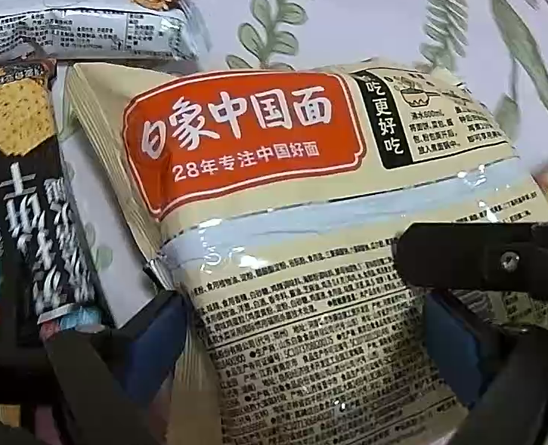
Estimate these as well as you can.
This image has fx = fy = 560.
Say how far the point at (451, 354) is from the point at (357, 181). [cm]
6.1 cm.
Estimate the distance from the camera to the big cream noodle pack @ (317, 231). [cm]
15.5 cm.
